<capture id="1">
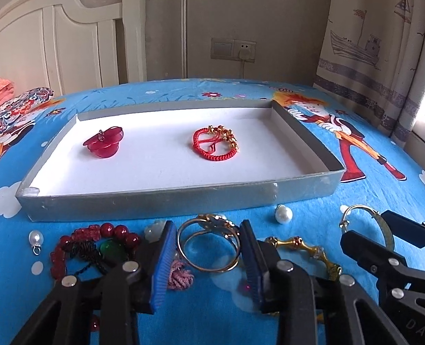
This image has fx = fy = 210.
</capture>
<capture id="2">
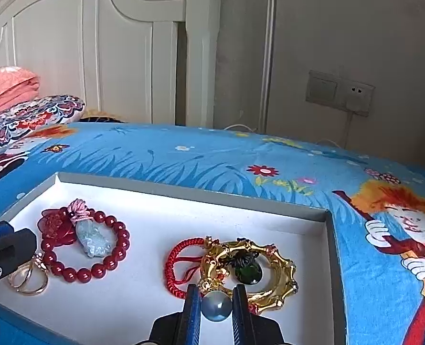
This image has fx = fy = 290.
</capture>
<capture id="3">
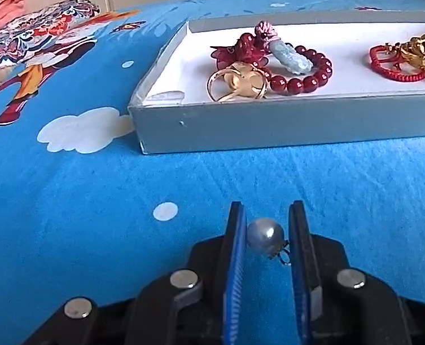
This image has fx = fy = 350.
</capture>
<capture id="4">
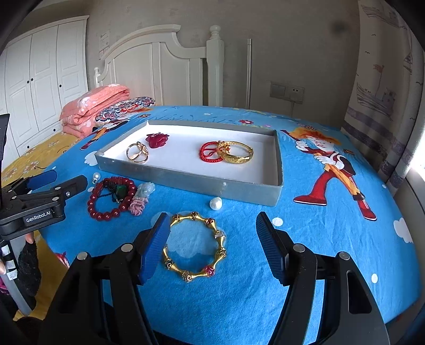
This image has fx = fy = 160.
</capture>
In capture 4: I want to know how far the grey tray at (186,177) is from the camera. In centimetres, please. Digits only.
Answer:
18.9
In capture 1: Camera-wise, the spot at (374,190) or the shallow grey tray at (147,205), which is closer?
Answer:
shallow grey tray at (147,205)
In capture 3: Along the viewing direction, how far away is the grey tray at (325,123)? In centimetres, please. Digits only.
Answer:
18.1
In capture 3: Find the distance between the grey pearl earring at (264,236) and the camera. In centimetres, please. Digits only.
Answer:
12.2
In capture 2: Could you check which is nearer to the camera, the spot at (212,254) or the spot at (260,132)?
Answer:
spot at (212,254)
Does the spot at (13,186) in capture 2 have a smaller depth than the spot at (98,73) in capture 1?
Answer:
yep
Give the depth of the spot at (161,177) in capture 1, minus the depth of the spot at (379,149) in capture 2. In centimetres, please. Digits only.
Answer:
-51.9
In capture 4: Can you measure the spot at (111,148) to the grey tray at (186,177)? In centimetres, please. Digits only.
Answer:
18.6
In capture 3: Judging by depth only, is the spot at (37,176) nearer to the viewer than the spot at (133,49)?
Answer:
yep
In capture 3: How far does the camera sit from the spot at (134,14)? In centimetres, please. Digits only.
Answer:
46.9
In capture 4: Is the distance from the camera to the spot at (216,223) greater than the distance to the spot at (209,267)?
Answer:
yep
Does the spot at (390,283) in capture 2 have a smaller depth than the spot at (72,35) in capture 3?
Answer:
yep
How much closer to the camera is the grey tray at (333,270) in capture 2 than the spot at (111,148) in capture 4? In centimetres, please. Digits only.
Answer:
7.1
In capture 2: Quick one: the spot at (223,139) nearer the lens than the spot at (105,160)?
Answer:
nope
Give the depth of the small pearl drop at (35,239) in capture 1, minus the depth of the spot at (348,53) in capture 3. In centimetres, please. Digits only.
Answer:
-16.0
